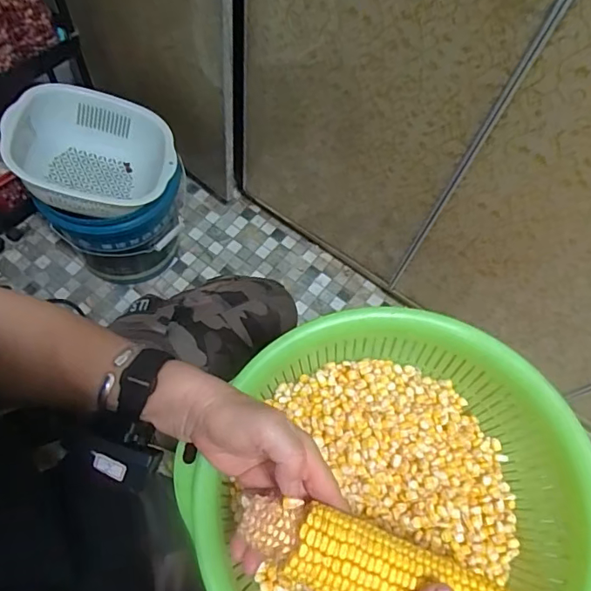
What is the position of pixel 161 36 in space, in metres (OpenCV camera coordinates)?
(-0.258, -0.493, 0.977)

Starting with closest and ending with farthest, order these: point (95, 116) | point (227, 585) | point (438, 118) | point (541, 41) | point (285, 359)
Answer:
point (227, 585) < point (285, 359) < point (541, 41) < point (438, 118) < point (95, 116)

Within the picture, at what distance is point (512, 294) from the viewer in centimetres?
88.3

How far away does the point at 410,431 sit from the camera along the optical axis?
448 millimetres

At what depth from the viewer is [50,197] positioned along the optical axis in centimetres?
84.9

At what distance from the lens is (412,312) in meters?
0.45

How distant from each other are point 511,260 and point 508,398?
1.425 feet

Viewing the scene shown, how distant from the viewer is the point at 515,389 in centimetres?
43.7

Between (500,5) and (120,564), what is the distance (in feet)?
2.17

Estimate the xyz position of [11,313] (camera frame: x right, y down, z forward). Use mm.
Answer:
(-214, 14, 366)

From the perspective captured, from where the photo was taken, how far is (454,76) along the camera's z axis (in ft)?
2.17

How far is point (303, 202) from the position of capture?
3.624 feet

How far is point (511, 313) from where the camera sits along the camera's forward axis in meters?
0.92

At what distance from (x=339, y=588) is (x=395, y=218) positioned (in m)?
0.72

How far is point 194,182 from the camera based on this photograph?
1.22 metres

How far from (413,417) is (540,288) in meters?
0.48

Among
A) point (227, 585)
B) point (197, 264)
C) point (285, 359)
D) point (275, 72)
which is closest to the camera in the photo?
point (227, 585)

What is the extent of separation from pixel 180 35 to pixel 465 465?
90.1cm

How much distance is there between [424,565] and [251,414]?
0.490 feet

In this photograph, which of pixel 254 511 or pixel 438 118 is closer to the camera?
pixel 254 511

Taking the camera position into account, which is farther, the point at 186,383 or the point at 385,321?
the point at 385,321

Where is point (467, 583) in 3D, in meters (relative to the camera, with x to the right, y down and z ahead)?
(0.111, 0.188, 0.321)

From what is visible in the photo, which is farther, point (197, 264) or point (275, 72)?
point (197, 264)
